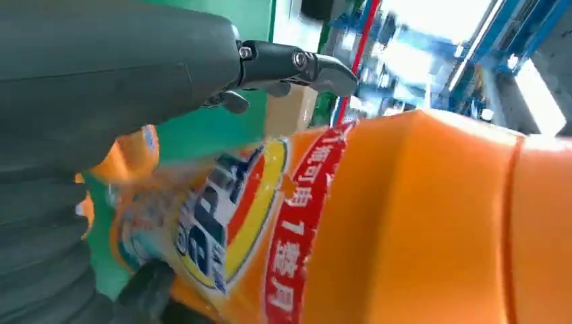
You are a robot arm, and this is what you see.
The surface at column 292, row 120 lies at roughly 0.929 metres from the camera.
